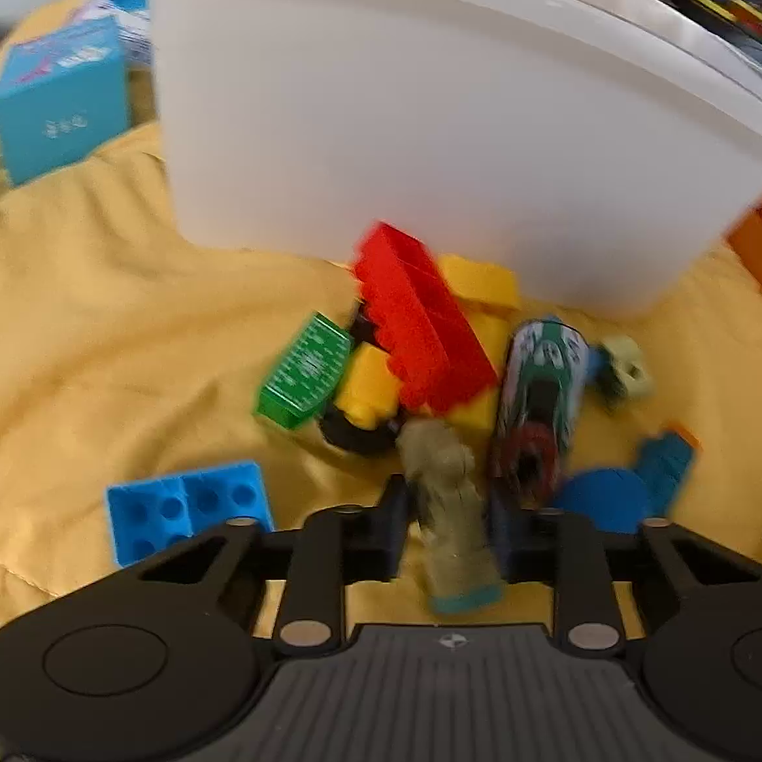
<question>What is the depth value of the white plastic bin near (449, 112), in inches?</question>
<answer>The white plastic bin near (449, 112) sits about 5.5 in away.</answer>
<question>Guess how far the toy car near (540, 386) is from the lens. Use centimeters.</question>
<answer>Roughly 17.1 cm from the viewpoint.</answer>
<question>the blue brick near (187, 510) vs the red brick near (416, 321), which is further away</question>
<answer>The red brick is farther.</answer>
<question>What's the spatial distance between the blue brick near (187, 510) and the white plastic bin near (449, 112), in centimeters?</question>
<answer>Estimated: 14.5 cm.</answer>
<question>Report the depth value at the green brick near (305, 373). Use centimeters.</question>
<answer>Its depth is about 15.5 cm.</answer>
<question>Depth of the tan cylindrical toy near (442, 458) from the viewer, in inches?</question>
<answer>Somewhere near 5.5 in.</answer>
